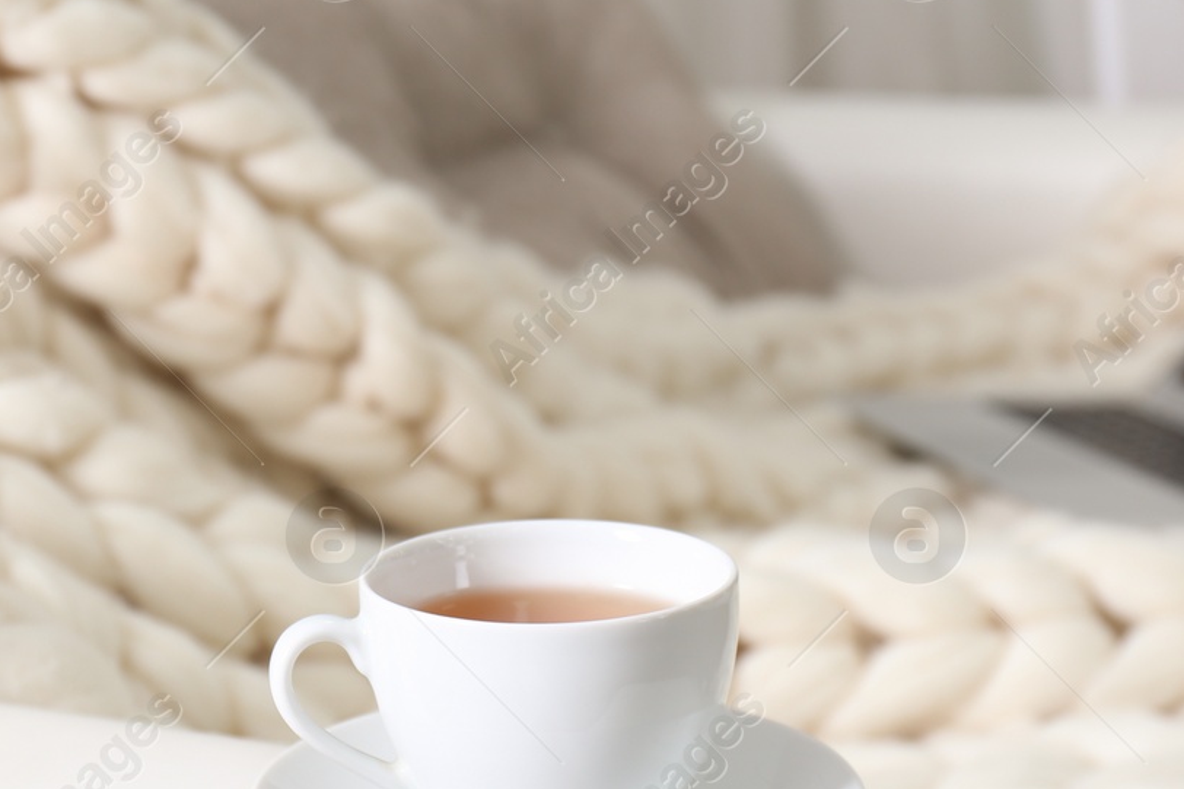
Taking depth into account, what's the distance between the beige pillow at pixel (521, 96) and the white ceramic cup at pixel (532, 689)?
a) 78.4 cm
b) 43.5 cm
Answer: a) 78.4 cm
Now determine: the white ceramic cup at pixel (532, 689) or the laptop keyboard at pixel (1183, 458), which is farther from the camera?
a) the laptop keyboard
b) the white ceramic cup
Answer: a) the laptop keyboard
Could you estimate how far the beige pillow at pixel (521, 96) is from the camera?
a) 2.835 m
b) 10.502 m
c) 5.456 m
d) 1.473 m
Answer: d) 1.473 m
